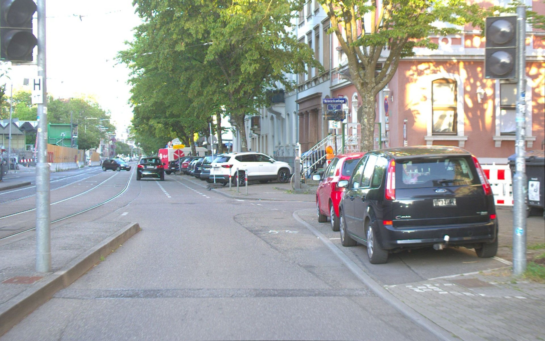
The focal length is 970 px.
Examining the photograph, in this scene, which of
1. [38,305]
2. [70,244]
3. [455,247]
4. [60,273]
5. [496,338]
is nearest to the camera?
[496,338]

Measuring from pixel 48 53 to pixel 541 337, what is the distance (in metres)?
6.13

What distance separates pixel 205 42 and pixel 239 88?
27.5 feet

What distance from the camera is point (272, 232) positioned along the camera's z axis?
19529 millimetres

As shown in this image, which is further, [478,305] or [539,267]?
[539,267]

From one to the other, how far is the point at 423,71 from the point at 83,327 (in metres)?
27.5

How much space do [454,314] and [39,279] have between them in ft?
14.6

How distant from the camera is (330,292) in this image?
1090cm

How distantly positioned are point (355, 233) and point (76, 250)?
451 cm

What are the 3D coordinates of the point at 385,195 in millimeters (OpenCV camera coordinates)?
(1542, 382, 13020)

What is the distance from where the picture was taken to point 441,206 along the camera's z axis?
12.7m

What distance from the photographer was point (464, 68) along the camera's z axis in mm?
34872

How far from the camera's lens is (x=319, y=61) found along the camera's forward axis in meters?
47.1

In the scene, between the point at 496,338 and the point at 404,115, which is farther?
the point at 404,115

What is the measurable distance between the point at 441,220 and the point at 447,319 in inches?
150

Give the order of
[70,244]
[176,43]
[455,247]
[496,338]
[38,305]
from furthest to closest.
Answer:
[176,43], [70,244], [455,247], [38,305], [496,338]

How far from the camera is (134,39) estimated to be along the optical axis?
73.1 m

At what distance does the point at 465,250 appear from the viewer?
1336 centimetres

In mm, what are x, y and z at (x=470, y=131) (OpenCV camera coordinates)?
(7173, -1264, 34911)

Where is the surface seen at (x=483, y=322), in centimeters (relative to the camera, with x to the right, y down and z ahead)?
(193, 140, 882)

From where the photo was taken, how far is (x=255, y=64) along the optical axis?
44338 millimetres

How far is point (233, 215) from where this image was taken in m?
24.2

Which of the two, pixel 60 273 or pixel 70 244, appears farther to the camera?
pixel 70 244
